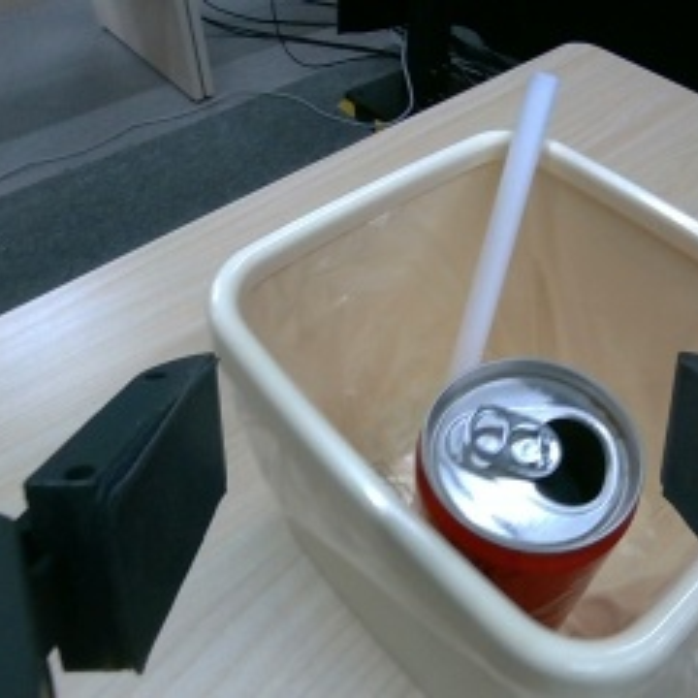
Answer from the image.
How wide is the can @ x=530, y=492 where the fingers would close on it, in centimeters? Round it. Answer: 5 cm
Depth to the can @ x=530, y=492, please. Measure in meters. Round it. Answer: 0.15 m
